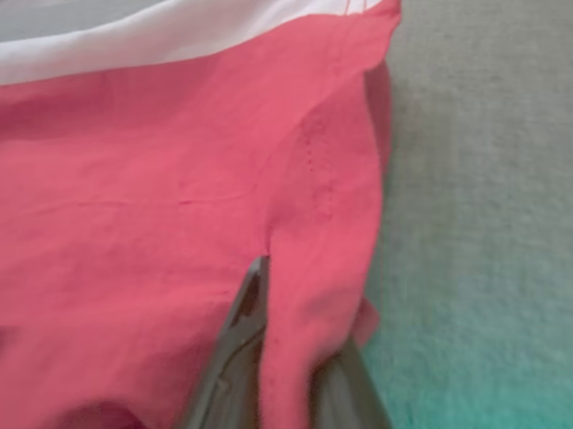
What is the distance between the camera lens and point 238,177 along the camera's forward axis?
0.390ft

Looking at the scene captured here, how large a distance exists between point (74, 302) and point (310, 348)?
0.213 feet

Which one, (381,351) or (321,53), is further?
(321,53)

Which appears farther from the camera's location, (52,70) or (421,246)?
(52,70)

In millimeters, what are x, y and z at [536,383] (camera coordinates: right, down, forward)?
(52, 35, 79)

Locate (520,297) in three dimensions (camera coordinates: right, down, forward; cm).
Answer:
(5.4, 1.9, 9.0)

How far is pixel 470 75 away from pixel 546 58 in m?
0.027

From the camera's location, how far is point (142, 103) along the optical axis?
0.480ft

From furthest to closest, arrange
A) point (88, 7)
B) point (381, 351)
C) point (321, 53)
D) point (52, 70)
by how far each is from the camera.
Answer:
point (88, 7)
point (52, 70)
point (321, 53)
point (381, 351)

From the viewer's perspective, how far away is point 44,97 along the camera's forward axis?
0.494 ft

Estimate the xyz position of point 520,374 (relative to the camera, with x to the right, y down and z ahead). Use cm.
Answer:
(4.9, 3.4, 8.0)

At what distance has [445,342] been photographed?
0.087 m

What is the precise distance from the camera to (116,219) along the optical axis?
117mm

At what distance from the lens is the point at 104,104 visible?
0.489 ft

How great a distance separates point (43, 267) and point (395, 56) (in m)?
0.144

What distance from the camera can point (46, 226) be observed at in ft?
0.388

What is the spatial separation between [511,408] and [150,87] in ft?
0.477

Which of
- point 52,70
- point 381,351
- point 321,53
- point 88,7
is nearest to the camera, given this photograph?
point 381,351

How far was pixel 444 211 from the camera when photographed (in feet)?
0.353

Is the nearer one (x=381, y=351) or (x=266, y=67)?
(x=381, y=351)

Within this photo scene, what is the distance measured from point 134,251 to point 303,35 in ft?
0.265

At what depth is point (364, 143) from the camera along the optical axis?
3.70 inches

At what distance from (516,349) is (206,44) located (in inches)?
5.18
